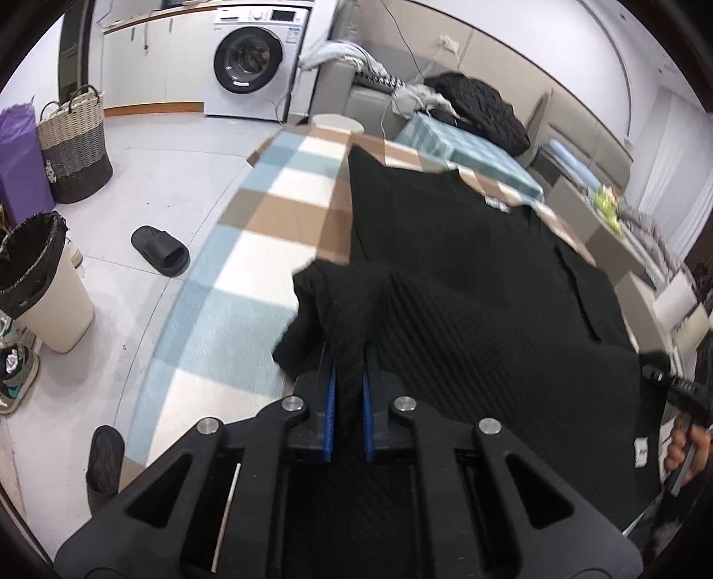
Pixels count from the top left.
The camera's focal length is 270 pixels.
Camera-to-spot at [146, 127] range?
164 centimeters
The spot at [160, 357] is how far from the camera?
15 centimeters
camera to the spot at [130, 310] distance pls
69 centimeters
